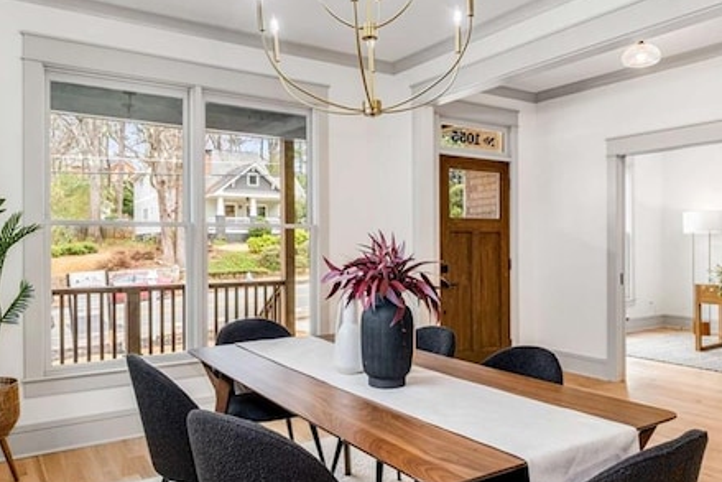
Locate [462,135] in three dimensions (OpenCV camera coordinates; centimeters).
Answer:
(98, -101, 538)

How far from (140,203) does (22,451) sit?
1.67 m

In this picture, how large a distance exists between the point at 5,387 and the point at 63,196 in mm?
1252

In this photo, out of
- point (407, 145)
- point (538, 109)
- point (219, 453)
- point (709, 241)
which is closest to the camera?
point (219, 453)

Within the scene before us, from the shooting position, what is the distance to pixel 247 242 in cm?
421

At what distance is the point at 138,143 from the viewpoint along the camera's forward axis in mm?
3833

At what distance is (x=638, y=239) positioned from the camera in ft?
25.9

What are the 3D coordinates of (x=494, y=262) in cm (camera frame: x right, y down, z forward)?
(133, 21, 554)

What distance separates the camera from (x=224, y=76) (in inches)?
159

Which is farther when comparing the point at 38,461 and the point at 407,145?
the point at 407,145

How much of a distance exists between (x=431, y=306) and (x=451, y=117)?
3485 millimetres

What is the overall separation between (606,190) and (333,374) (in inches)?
154

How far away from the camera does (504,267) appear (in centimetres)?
561

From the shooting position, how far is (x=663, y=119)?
4.74 m

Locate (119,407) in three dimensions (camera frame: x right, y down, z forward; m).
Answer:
(-1.58, 1.08, 3.64)

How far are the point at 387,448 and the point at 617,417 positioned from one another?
737mm

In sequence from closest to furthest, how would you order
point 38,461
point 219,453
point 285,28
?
point 219,453
point 38,461
point 285,28

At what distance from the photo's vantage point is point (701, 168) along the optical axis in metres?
7.55

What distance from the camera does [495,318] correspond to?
18.2ft

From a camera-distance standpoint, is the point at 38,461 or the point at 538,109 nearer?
the point at 38,461

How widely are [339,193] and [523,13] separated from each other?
6.12 feet

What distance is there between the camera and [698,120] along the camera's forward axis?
177 inches

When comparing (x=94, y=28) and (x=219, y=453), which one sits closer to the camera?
(x=219, y=453)
